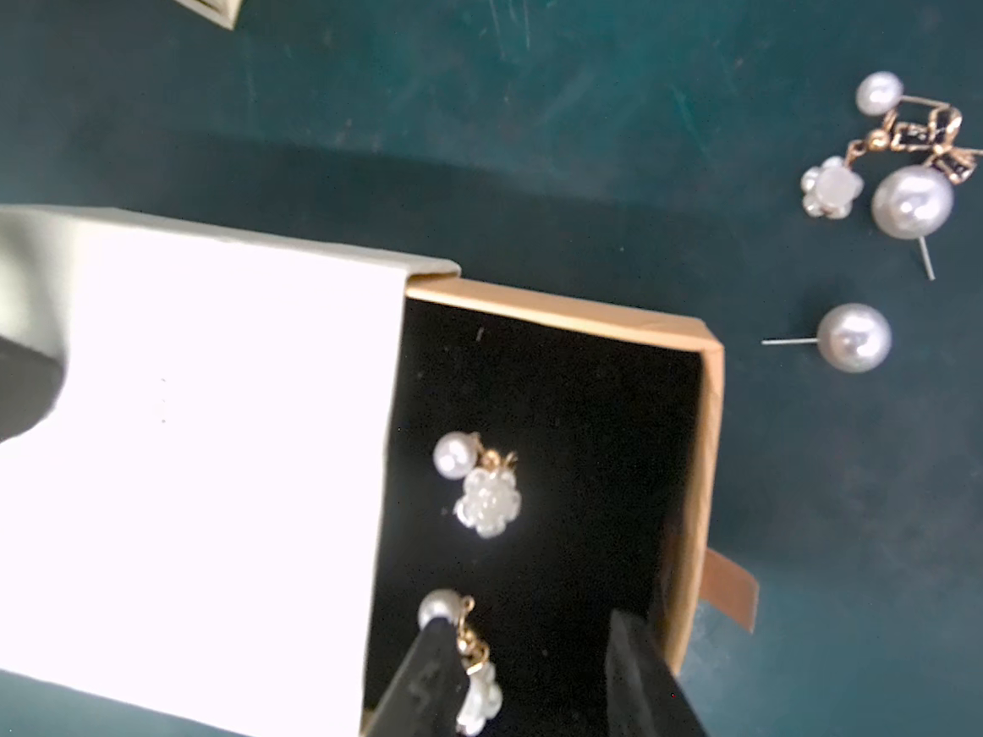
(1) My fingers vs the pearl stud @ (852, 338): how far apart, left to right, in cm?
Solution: Right: 7.0 cm.
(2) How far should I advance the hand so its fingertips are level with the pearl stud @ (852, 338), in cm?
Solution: 4.3 cm.
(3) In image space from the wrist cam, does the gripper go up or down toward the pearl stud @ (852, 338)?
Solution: Up.
